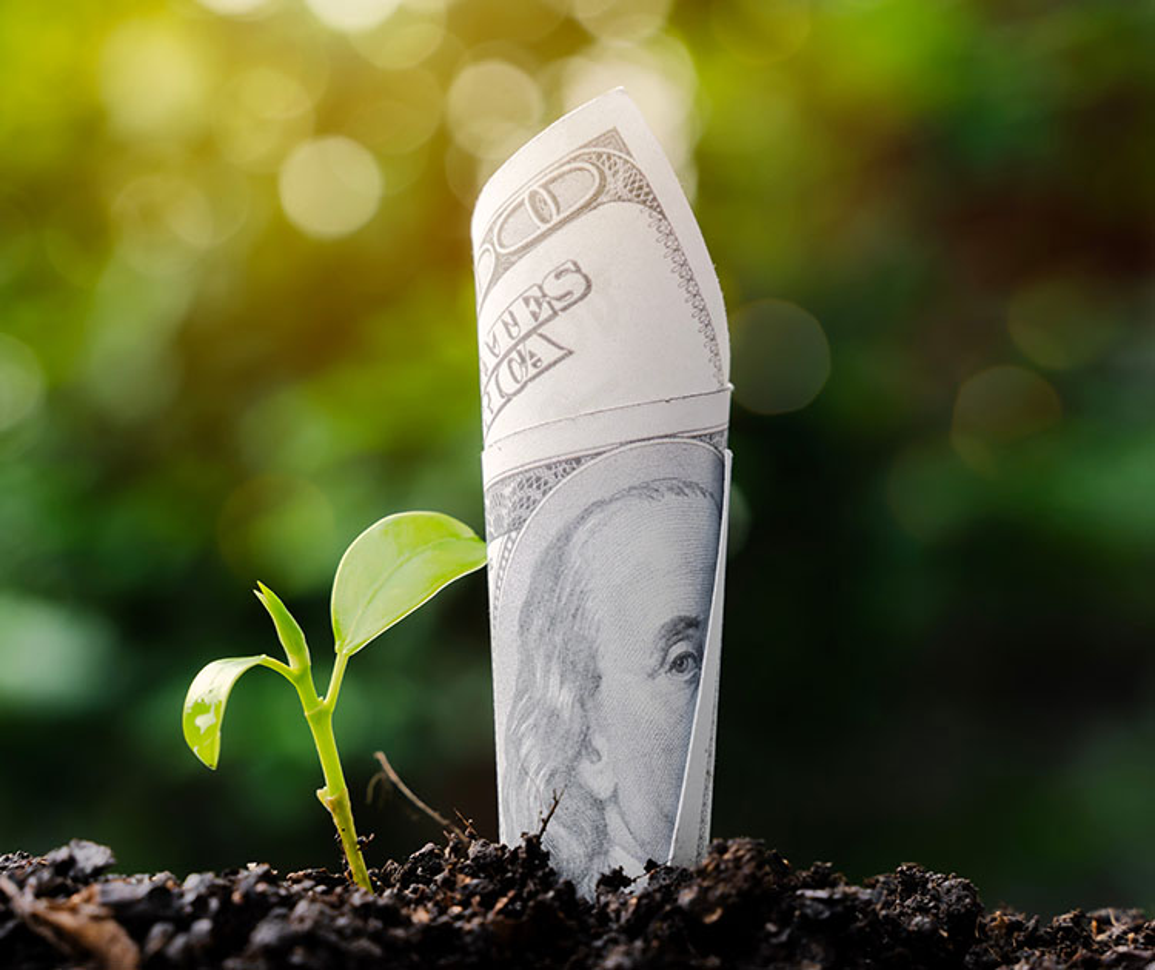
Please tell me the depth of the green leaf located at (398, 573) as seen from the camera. Around 14.2 centimeters.
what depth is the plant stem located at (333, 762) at Around 13.5 centimeters.
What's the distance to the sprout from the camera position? Around 14.0 centimeters.
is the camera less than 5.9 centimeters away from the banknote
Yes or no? No.
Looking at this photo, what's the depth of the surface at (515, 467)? Around 14.4 centimeters.
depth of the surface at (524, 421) Around 14.4 centimeters.
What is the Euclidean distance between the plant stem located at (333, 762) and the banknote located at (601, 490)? Around 3.3 centimeters.
